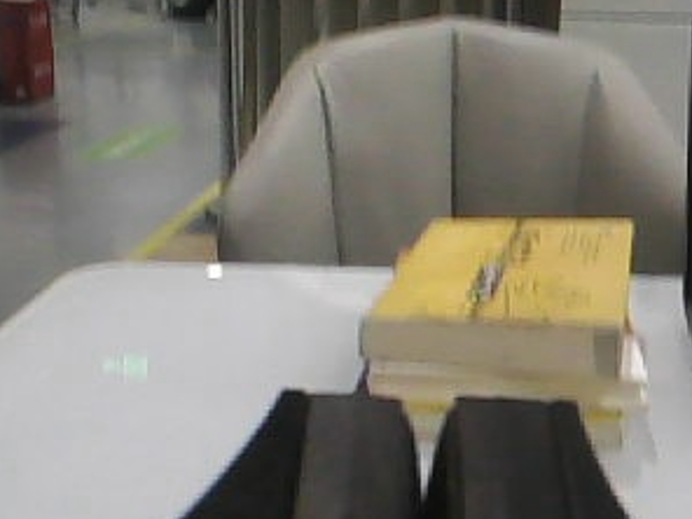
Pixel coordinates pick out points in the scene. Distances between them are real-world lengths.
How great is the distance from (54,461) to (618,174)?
681mm

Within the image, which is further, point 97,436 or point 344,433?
point 97,436

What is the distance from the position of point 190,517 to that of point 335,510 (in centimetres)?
1.2

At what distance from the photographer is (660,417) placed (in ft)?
2.160

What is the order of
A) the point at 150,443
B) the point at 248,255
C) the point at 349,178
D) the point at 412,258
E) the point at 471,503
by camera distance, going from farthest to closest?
1. the point at 349,178
2. the point at 248,255
3. the point at 412,258
4. the point at 150,443
5. the point at 471,503

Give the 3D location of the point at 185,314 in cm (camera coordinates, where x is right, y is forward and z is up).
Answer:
(-11.5, 84.4, -3.9)

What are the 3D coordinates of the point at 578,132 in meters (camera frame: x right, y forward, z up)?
(0.239, 1.161, 0.131)

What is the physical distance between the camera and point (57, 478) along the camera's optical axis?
604mm

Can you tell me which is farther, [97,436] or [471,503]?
[97,436]

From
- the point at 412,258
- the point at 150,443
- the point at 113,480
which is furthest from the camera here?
the point at 412,258

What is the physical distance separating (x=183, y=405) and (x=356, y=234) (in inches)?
19.88

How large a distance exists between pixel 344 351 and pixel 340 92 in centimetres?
47.1

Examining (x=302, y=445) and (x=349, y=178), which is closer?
(x=302, y=445)

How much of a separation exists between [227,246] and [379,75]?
0.824ft

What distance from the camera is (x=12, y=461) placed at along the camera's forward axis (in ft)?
2.052

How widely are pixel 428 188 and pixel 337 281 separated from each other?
0.989 feet

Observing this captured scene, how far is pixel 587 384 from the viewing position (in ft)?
2.032

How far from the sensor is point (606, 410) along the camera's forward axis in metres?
0.625

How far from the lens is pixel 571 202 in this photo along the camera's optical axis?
1162 mm

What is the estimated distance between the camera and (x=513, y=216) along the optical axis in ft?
3.855

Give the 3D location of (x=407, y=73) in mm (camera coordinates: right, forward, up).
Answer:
(64, 1186, 194)

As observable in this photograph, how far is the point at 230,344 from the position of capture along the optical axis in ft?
2.562

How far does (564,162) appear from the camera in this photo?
116.3cm
